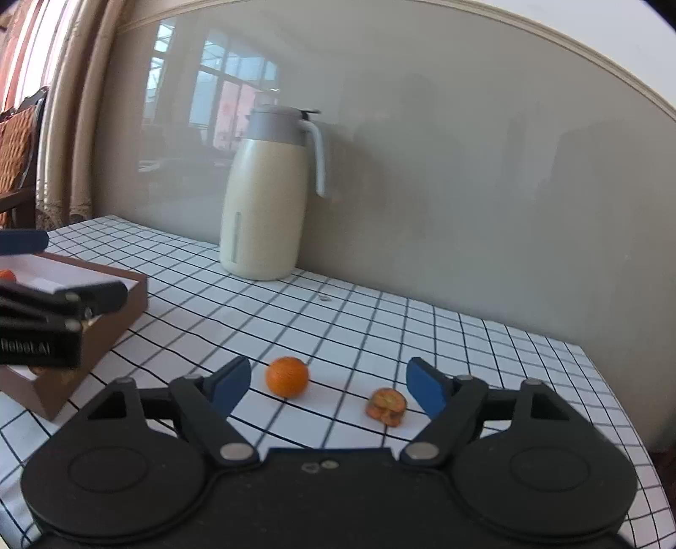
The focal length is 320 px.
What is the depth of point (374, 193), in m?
0.52
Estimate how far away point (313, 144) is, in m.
0.47
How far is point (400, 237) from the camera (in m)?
0.53
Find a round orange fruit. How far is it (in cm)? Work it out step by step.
Pixel: (287, 376)
Edge pixels: (265, 377), (309, 377)
Size in pixels = 309 - 265 = 44 px
Actual size ≈ 3.9 cm
Distance from the camera = focal length × actual size / size in pixels = 320 × 3.9 / 44 = 28.4 cm
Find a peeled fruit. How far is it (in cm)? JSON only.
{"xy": [385, 405], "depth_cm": 26.4}
